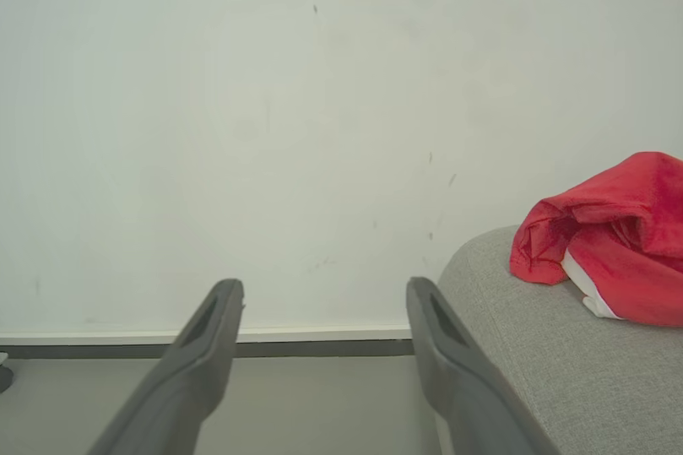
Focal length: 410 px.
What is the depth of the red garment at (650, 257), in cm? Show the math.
True span: about 13.6 cm
Edges: (647, 324), (657, 152)
Span in the image = sqrt((657 - 647)^2 + (324 - 152)^2) = 172 px
Depth = focal length * true span / span in the image = 410 * 13.6 / 172 = 32.4 cm
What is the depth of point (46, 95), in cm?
62.3
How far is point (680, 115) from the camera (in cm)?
55.6
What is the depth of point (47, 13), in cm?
56.5
